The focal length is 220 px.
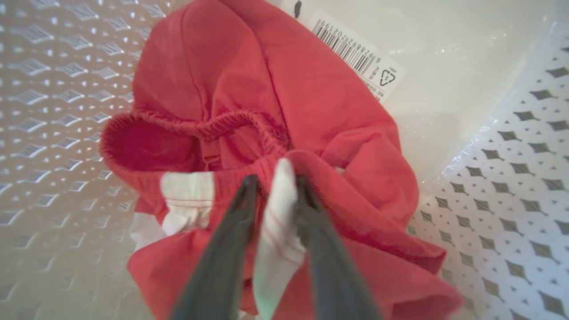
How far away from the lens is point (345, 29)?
12.8 cm

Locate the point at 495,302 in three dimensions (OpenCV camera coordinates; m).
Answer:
(0.094, 0.066, 0.089)

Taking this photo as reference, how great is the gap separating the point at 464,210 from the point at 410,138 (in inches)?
2.04

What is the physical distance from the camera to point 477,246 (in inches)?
4.18

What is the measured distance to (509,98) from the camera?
4.68 inches

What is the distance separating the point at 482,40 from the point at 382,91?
6.0cm

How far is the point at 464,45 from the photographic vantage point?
0.401ft

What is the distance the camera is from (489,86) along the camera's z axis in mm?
125

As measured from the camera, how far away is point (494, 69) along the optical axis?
4.81 inches

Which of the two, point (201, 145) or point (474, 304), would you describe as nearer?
point (474, 304)

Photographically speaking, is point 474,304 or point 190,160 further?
point 190,160

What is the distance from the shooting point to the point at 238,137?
0.135m

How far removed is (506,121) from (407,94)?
0.055 meters

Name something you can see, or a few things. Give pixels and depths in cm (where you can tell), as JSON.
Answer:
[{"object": "soft bright red fabric clothing", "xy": [311, 98]}, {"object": "cream-white perforated plastic basket", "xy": [511, 169], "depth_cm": 10.9}]

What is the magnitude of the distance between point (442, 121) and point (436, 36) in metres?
0.052

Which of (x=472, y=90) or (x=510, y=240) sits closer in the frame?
(x=510, y=240)

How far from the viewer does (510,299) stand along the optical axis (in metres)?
0.084

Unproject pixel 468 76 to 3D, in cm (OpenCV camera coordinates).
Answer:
(11.2, -4.7, 12.7)
